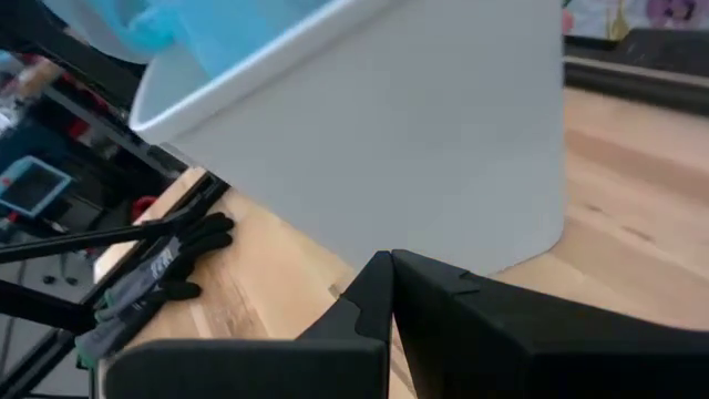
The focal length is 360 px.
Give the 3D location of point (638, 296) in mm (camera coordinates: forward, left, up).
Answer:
(274, -219, -73)

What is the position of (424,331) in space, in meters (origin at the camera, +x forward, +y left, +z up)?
(0.062, -0.012, -0.022)

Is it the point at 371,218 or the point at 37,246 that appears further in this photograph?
the point at 37,246

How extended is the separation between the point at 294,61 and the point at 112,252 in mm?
768

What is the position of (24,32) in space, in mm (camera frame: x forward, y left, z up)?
(456, 424, 216)

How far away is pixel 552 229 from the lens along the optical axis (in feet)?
0.988

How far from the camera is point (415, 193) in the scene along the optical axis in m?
0.230

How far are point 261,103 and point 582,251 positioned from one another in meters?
0.296

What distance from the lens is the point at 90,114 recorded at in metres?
2.134

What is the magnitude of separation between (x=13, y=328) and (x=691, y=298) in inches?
146.71

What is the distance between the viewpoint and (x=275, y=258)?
499mm

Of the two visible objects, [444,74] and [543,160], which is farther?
[543,160]

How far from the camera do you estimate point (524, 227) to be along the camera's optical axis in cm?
28.5

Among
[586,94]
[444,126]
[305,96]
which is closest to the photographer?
[305,96]

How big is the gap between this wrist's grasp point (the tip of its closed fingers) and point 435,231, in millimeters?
162

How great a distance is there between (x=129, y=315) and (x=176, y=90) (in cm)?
48.5

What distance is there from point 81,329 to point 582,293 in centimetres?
74.5

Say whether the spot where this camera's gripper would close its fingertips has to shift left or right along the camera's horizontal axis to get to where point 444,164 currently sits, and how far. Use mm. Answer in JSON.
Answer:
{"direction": "right", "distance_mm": 43}

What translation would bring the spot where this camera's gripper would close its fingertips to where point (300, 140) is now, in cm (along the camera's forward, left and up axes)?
(7.5, 3.9, 5.0)

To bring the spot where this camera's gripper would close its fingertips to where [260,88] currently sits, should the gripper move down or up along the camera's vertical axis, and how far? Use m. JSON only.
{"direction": "up", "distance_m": 0.069}

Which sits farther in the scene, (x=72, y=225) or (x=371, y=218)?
(x=72, y=225)

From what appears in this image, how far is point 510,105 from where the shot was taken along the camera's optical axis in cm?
19.4

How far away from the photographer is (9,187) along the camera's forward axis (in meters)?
1.872

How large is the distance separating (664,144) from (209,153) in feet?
1.269

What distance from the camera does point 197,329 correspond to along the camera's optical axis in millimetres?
496

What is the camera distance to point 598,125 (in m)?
0.368

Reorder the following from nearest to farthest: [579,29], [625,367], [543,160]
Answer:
[625,367] < [543,160] < [579,29]
